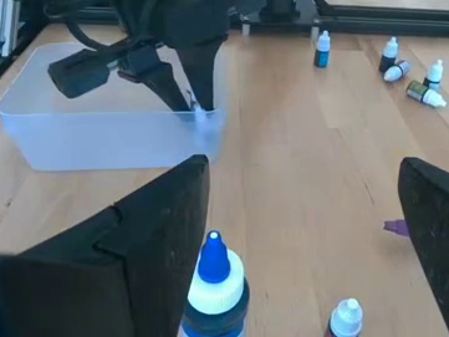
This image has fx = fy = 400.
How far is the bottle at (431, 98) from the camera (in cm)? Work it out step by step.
True span ≈ 4.9 cm
Opposite edges: (408, 86), (445, 105)
Span in pixels = √((445 - 408)² + (105 - 86)²) = 42 px
Depth = focal length × true span / span in pixels = 400 × 4.9 / 42 = 46.7 cm
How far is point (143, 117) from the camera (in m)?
0.326
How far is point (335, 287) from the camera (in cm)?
28.6
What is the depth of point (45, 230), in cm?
30.5
